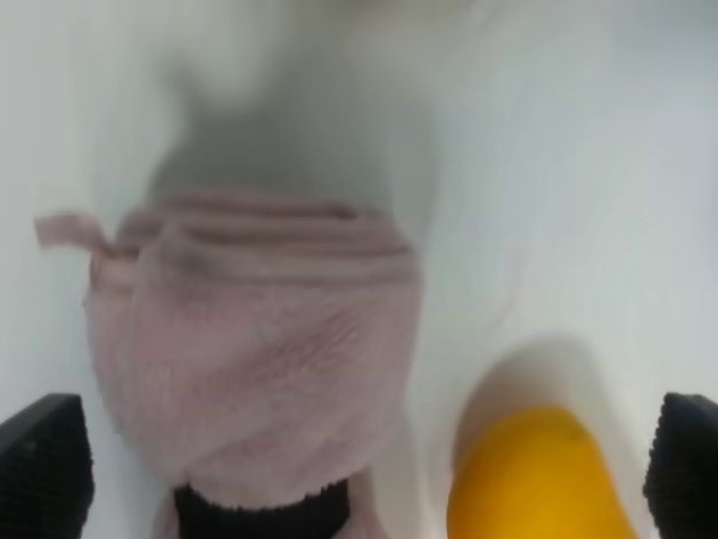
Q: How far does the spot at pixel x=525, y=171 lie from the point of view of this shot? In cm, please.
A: 24.4 cm
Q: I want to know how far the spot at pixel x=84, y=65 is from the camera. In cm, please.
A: 23.2 cm
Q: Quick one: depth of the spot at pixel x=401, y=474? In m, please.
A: 0.270 m
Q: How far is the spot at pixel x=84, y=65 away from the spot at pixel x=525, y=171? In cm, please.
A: 15.5 cm
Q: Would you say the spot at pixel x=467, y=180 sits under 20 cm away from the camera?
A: no
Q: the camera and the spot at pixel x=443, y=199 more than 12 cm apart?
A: yes
